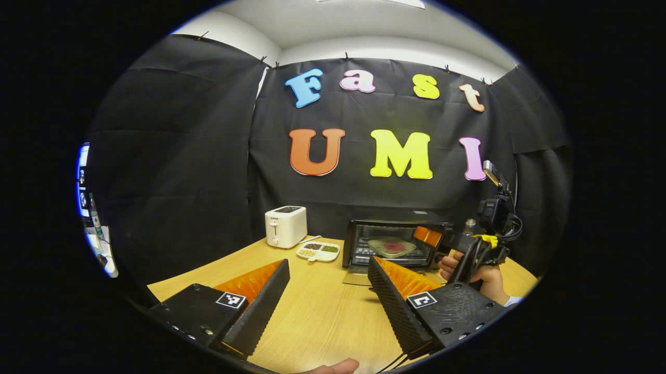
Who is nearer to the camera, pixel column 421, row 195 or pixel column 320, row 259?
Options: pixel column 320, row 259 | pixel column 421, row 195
pixel column 320, row 259
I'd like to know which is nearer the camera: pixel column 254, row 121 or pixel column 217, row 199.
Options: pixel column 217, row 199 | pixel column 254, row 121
pixel column 217, row 199
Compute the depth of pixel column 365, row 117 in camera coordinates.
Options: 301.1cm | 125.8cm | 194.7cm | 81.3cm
81.3cm
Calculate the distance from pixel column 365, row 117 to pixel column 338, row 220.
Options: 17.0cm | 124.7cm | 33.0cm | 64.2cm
64.2cm
